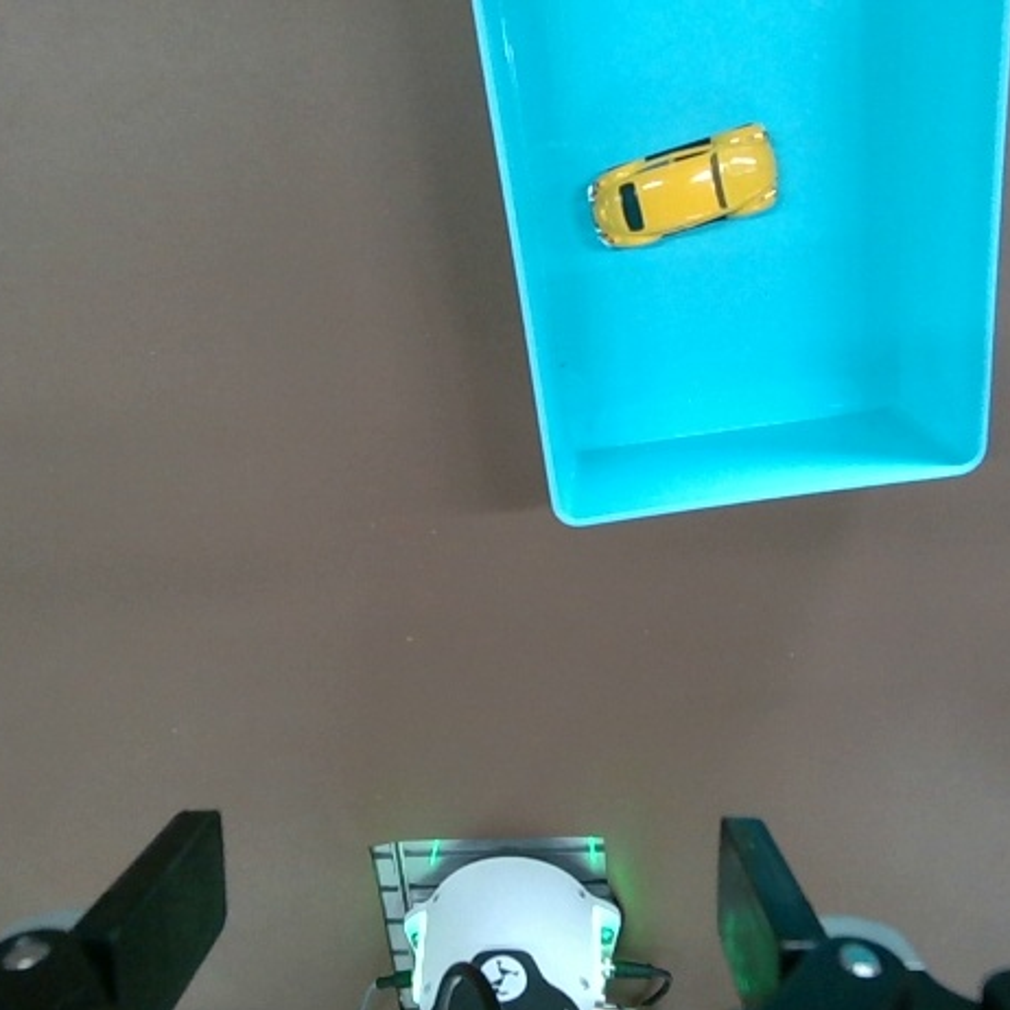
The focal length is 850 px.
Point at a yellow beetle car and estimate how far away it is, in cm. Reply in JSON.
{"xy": [720, 175], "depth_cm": 47.0}
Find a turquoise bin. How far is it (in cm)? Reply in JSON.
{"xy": [788, 350], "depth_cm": 54.1}
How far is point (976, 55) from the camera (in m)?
0.398
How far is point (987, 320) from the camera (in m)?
0.426
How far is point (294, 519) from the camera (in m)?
0.596
